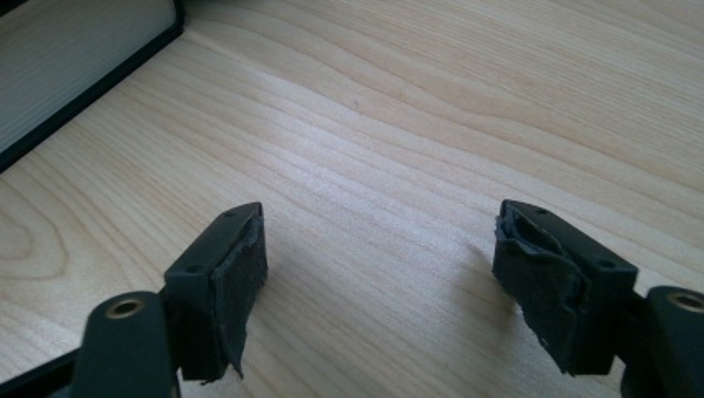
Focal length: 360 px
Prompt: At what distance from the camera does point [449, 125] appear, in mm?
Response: about 134 millimeters

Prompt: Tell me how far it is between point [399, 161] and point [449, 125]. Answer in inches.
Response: about 1.0 inches

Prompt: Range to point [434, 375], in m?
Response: about 0.092 meters

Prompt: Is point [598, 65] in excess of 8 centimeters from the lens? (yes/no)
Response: yes

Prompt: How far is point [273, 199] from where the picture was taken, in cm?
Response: about 11.8 centimeters

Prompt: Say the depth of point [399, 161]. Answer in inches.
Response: about 5.0 inches

